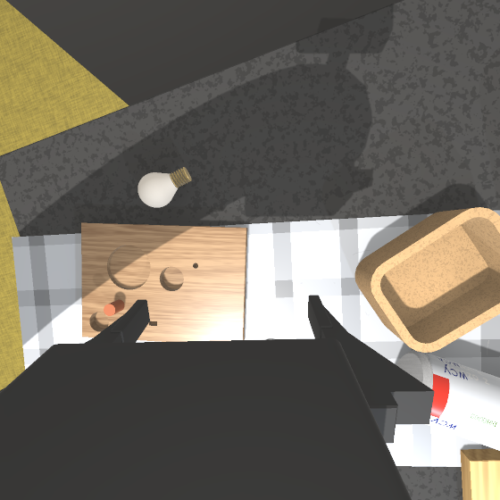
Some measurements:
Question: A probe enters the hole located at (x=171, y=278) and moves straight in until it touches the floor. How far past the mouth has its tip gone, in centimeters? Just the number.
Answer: 1.0

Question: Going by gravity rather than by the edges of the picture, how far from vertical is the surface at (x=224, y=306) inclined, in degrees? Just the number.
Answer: 90

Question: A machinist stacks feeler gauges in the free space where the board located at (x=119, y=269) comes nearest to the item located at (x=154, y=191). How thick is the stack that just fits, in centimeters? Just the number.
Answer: 1.5

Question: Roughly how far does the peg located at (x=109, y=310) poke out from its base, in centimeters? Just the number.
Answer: 1.6

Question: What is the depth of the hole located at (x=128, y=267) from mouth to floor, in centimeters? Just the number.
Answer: 0.5

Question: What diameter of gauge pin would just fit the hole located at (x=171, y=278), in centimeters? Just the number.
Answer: 2.2

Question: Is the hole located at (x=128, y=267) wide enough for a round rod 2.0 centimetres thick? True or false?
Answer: true

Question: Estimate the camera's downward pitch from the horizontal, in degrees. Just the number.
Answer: 84

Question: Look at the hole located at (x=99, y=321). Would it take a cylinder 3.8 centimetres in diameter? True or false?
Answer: false

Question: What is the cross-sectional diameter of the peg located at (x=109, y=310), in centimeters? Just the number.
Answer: 1.1

